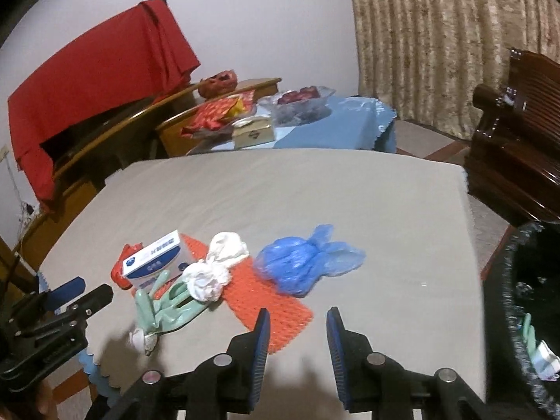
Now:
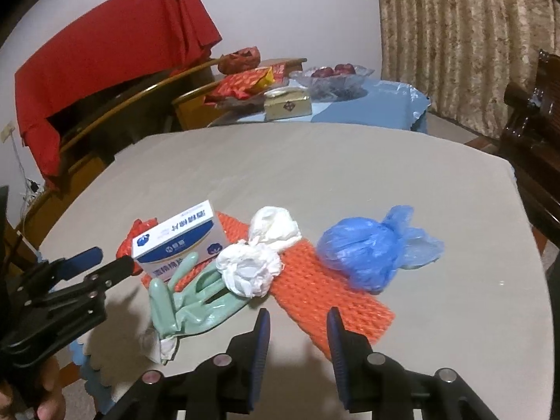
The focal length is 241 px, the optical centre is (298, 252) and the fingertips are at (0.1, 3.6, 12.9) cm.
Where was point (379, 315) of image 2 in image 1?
[299, 313]
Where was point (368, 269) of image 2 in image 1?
[288, 277]
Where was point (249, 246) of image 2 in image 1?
[206, 264]
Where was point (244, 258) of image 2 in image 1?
[199, 273]
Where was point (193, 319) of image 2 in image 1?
[168, 319]
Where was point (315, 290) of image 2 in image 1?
[253, 295]
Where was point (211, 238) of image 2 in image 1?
[180, 259]
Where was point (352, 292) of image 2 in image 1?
[280, 296]
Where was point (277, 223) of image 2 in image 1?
[228, 245]
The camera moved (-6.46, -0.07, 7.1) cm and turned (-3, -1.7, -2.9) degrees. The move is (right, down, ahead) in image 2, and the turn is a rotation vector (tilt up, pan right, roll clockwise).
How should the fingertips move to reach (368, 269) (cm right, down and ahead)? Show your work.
Match in image 1: (288, 277)
Lens distortion: small
With the camera's turn undone = (288, 277) rotated by (3, 1.7, 2.9) degrees = (294, 264)
Disparity in x = 294 - 368 = -74 px
Pixels from centre = 294 - 298 = -4 px
Depth = (focal length · move right - pixels from centre · move ahead) / disparity = (241 · (-6.46) - (-4) · 7.1) / (-74) = (-1556.86 - (-28.4)) / (-74) = -1528.46 / (-74) = 20.7 cm
Right of the camera ≈ 6.2 cm
Down from the camera ≈ 1.4 cm
Offset = (right, down, depth) - fingertips = (6.2, 1.4, 20.7) - (0.1, 3.6, 12.9) = (6.1, -2.2, 7.8) cm
Between the fingers? no
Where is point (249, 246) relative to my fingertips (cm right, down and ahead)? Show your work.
Match in image 1: (206, 264)
Lens distortion: too large to triangulate
Estimated depth ≈ 22.6 cm
Right of the camera = (x - centre x) · depth / focal length = (249 - 298) · 22.6 / 241 = -4.6 cm
Down from the camera = (y - centre y) · depth / focal length = (246 - 252) · 22.6 / 241 = -0.6 cm
Offset = (right, down, depth) - fingertips = (-4.6, -0.6, 22.6) - (0.1, 3.6, 12.9) = (-4.7, -4.2, 9.7) cm
Between the fingers? no
